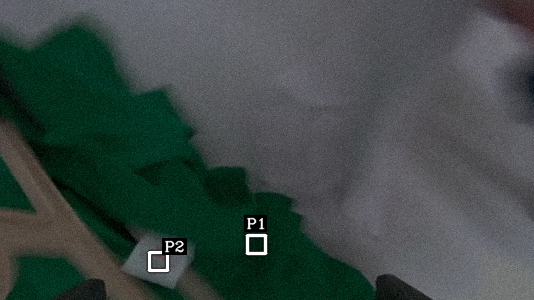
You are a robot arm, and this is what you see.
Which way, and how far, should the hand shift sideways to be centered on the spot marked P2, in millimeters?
51 left
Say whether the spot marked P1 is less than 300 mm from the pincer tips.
Yep.
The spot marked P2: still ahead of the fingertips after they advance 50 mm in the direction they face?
Yep.
